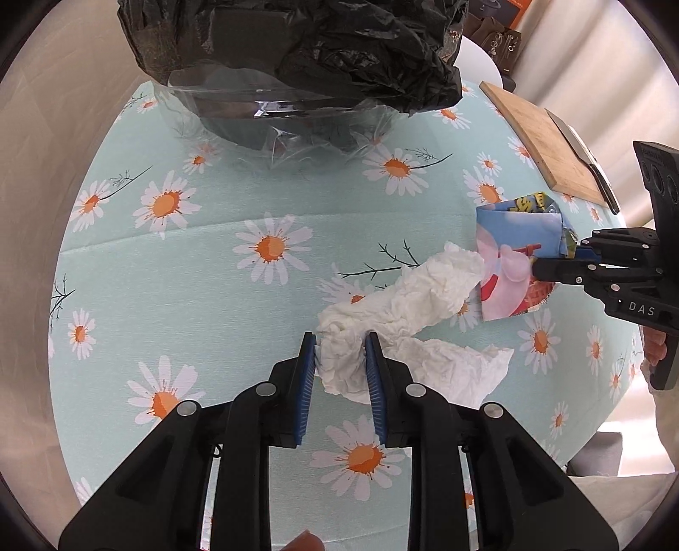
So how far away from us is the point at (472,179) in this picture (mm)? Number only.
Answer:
231
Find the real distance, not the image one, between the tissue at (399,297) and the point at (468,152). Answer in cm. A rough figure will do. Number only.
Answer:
22
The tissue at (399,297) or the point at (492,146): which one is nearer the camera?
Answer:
tissue at (399,297)
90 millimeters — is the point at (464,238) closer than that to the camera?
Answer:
No.
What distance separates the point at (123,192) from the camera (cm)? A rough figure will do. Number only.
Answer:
17
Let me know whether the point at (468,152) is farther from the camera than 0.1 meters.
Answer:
Yes.
